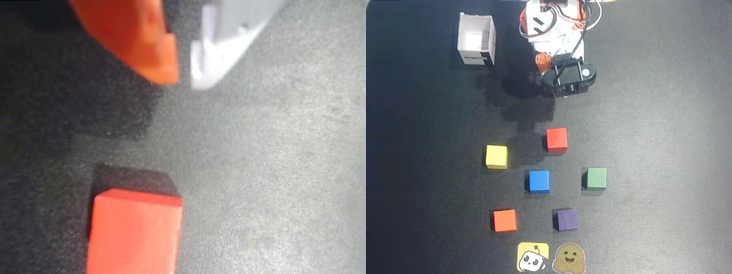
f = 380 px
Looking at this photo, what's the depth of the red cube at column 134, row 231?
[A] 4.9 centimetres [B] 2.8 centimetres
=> A
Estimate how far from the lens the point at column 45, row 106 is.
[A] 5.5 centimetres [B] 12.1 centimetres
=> A
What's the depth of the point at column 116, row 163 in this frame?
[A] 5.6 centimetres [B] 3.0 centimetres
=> A
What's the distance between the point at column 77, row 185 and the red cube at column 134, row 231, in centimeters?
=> 1.3 centimetres
